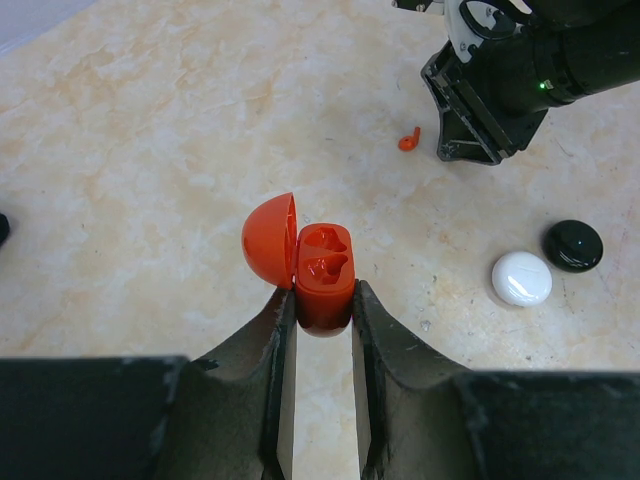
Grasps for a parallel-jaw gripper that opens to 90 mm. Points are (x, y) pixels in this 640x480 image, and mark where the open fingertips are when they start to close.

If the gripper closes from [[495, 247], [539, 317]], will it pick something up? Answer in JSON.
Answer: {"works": true}

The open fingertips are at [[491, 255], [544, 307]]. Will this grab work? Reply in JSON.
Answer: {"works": true}

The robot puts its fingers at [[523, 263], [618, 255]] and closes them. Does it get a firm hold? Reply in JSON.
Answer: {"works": false, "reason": "blocked"}

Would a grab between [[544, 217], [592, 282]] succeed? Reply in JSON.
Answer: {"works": true}

